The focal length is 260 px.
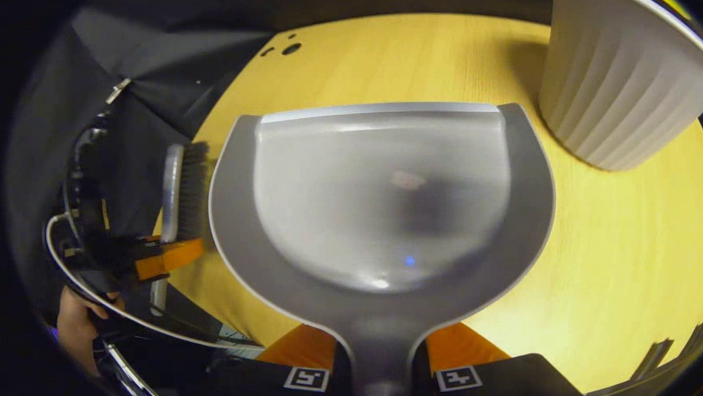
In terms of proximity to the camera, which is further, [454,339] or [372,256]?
[372,256]

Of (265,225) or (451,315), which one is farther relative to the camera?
(265,225)

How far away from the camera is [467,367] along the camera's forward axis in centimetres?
6.2

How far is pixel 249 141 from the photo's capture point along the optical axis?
17.9 centimetres

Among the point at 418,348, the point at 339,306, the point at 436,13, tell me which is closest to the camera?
the point at 418,348

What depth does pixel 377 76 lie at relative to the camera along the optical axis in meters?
0.343

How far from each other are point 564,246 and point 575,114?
0.150 metres

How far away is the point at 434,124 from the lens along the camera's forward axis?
6.43 inches

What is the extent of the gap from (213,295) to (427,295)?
298 mm

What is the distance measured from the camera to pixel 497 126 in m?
0.153

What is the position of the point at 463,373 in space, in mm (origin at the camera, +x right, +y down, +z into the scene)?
(35, 67, 59)

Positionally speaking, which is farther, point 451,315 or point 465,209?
point 465,209

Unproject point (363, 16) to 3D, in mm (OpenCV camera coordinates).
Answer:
(13, -473, 444)

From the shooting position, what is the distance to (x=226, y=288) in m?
0.285

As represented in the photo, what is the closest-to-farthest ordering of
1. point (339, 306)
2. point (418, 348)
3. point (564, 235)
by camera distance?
point (418, 348) → point (339, 306) → point (564, 235)

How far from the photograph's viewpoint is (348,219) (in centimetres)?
16.6

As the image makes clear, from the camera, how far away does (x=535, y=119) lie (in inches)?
9.33

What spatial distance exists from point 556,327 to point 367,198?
229 mm

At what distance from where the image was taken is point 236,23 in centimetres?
46.7

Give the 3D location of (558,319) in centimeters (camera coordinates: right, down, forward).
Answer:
(19.0, 13.4, 15.2)

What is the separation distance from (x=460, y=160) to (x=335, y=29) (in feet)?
1.672

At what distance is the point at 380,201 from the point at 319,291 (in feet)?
0.246

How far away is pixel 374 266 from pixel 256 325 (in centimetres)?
20.3
